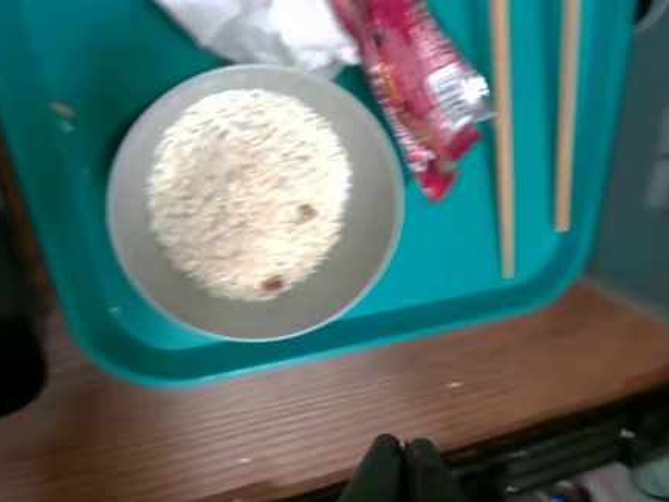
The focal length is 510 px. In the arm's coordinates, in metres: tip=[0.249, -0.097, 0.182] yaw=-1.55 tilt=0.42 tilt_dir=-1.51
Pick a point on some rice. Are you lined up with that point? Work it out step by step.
Rice: at (250, 180)
Where the gripper would land: (255, 208)
Gap right in the picture ≈ -0.001 m
Gap up in the picture ≈ 0.013 m
Picture right, in the arm's axes = (cos(yaw), sin(yaw)) = (cos(-1.55), sin(-1.55)) = (0.021, -1.000)
Picture up, in the arm's axes = (-sin(yaw), cos(yaw)) = (1.000, 0.021)
Move = gap right × picture right + gap up × picture up = -0.001 × (0.021, -1.000) + 0.013 × (1.000, 0.021) = (0.013, 0.001) m
Target = tip + move = (0.249, -0.097) + (0.013, 0.001) = (0.262, -0.096) m
Distance to move = √(0.013² + 0.001²) = 0.013 m
Lined up (within 0.02 m)? 0.013 < 0.02, so yes
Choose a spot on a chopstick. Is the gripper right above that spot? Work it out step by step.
Chopstick: at (500, 47)
Where the gripper would land: (255, 208)
Gap right in the picture ≈ 0.124 m
Gap up in the picture ≈ 0.070 m
Picture right, in the arm's axes = (cos(yaw), sin(yaw)) = (cos(-1.55), sin(-1.55)) = (0.021, -1.000)
Picture up, in the arm's axes = (-sin(yaw), cos(yaw)) = (1.000, 0.021)
Move = gap right × picture right + gap up × picture up = 0.124 × (0.021, -1.000) + 0.070 × (1.000, 0.021) = (0.073, -0.123) m
Target = tip + move = (0.249, -0.097) + (0.073, -0.123) = (0.322, -0.220) m
Distance to move = √(0.073² + (-0.123)²) = 0.143 m
Lined up (within 0.02 m)? 0.143 ≥ 0.02, so no
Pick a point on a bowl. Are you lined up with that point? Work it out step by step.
Bowl: at (307, 307)
Where the gripper would land: (255, 208)
Gap right in the picture ≈ 0.017 m
Gap up in the picture ≈ -0.046 m
Picture right, in the arm's axes = (cos(yaw), sin(yaw)) = (cos(-1.55), sin(-1.55)) = (0.021, -1.000)
Picture up, in the arm's axes = (-sin(yaw), cos(yaw)) = (1.000, 0.021)
Move = gap right × picture right + gap up × picture up = 0.017 × (0.021, -1.000) + (-0.046) × (1.000, 0.021) = (-0.046, -0.018) m
Target = tip + move = (0.249, -0.097) + (-0.046, -0.018) = (0.203, -0.115) m
Distance to move = √((-0.046)² + (-0.018)²) = 0.049 m
Lined up (within 0.02 m)? 0.049 ≥ 0.02, so no
